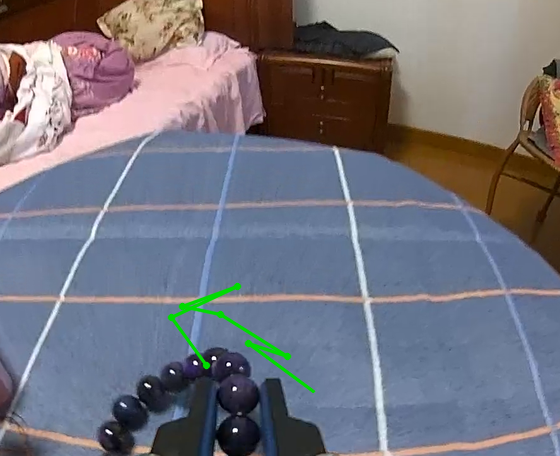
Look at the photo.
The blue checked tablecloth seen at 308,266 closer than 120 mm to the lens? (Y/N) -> N
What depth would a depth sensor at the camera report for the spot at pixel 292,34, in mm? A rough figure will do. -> 1501 mm, roughly.
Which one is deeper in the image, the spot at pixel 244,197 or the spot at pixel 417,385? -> That's the spot at pixel 244,197.
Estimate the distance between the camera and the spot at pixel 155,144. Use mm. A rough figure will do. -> Roughly 362 mm.
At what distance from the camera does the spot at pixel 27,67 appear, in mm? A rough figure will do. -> That's 853 mm.
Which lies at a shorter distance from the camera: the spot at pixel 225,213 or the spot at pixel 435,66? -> The spot at pixel 225,213 is closer.
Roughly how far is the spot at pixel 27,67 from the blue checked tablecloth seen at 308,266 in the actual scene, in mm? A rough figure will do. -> Straight line: 1063 mm.
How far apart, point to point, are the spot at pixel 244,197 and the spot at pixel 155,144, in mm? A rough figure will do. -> 133 mm
